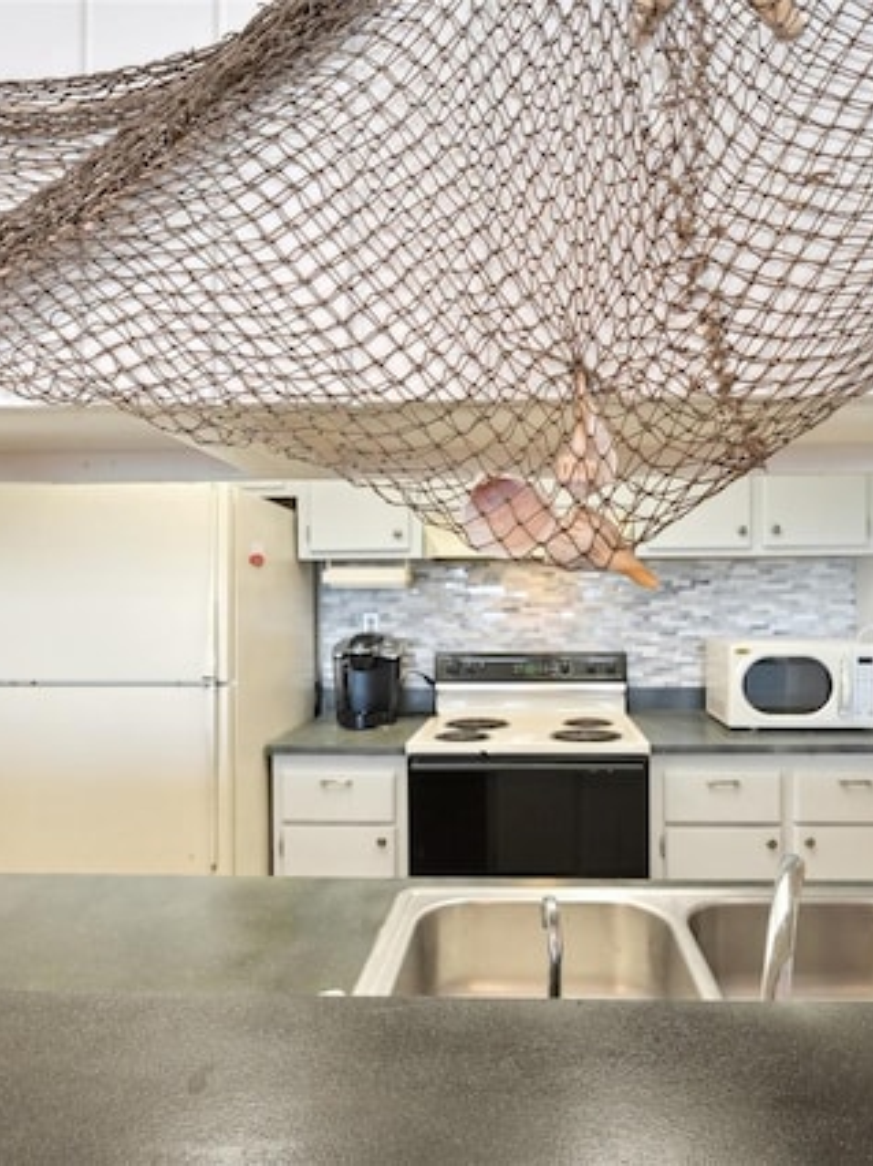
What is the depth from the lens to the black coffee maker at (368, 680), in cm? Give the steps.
Opposite edges: (368, 631), (368, 729)
Physical size across the line of sight: about 36.6 cm
Size in the image = 729 - 631 = 98 px
Focal length: about 800 px
Distance from the camera = focal length * physical size / size in the image = 800 * 36.6 / 98 = 298.8 cm
